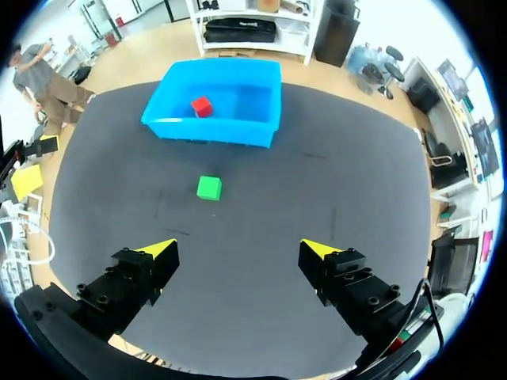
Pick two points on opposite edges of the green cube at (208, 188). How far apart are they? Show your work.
Physical span: about 3.6 cm
Endpoints: (207, 200), (211, 176)
Apparent span = sqrt((211 - 207)^2 + (200 - 176)^2) = 24 px
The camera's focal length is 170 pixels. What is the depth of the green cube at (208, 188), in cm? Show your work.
Depth = focal length * physical span / apparent span = 170 * 3.6 / 24 = 25.5 cm
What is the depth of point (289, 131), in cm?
29.5
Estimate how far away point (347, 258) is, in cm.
6.8
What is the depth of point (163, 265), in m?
0.074
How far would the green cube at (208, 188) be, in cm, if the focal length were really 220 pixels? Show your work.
Depth = focal length * physical span / apparent span = 220 * 3.6 / 24 = 33.0 cm
